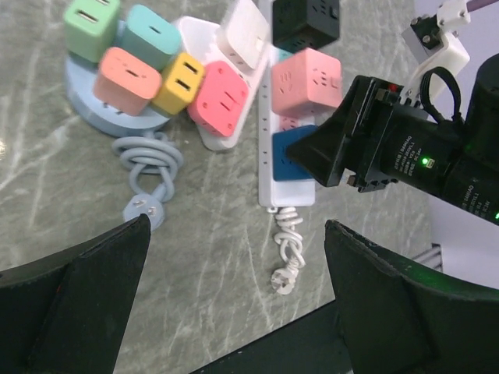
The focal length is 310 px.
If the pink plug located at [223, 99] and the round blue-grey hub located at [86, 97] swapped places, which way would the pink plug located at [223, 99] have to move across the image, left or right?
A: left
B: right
A: left
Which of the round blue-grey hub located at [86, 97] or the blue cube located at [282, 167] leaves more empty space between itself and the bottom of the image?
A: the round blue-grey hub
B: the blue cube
A: the round blue-grey hub
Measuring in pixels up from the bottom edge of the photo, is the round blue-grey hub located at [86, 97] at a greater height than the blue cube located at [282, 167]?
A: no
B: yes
B: yes
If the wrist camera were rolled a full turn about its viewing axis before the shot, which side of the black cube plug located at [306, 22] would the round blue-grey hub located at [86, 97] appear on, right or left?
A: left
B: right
A: left
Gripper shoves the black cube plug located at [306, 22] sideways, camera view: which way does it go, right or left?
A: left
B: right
B: right
